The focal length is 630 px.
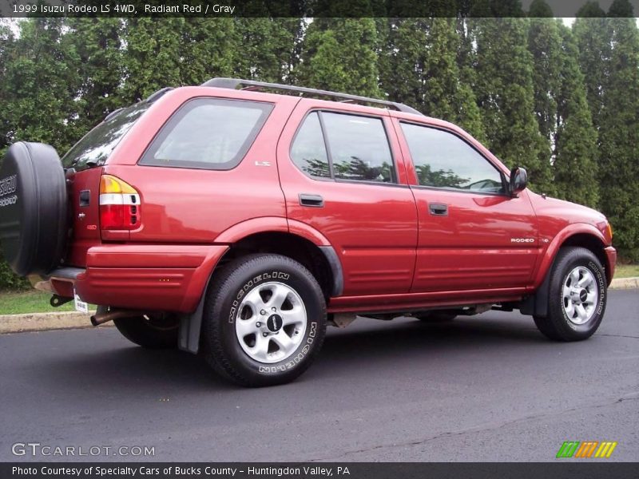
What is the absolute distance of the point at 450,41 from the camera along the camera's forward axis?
1295 cm

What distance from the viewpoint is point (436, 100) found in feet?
41.7

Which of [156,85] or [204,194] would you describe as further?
[156,85]

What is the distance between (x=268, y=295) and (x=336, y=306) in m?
0.59

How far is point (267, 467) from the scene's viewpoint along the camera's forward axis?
268 centimetres

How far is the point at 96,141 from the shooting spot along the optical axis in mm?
4191

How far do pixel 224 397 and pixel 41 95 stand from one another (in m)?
6.78

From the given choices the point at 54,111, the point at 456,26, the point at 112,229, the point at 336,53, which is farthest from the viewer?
the point at 456,26

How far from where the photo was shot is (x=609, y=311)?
24.0ft

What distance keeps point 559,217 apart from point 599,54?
1157 centimetres

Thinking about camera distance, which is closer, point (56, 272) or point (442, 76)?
point (56, 272)

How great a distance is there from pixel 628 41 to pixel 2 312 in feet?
47.6

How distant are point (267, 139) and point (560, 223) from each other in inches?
108

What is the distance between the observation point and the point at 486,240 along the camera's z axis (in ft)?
15.9

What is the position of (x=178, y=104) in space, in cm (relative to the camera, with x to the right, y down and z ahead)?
(-86, -82, 381)

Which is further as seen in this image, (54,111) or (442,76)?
(442,76)

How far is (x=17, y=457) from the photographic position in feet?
9.07

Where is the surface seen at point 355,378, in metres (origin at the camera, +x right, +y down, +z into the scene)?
(0.24, 0.94, 4.23)

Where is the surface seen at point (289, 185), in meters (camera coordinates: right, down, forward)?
(-0.19, -0.34, 3.99)

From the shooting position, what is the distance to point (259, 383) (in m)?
3.83

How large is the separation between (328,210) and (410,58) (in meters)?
9.42

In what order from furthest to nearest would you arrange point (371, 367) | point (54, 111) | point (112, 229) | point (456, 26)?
point (456, 26)
point (54, 111)
point (371, 367)
point (112, 229)

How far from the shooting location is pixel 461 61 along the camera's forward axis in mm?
13570
